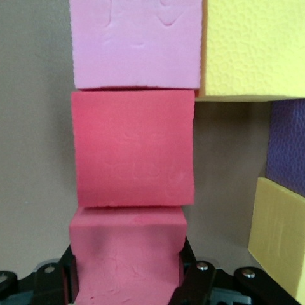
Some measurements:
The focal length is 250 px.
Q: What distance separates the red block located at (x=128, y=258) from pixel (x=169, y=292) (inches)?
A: 1.2 in
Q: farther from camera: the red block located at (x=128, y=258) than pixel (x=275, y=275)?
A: No
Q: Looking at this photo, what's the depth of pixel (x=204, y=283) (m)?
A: 0.099 m
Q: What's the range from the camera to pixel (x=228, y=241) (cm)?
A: 20.4 cm
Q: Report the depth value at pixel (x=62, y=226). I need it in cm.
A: 19.2 cm
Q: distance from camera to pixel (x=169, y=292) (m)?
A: 0.134 m
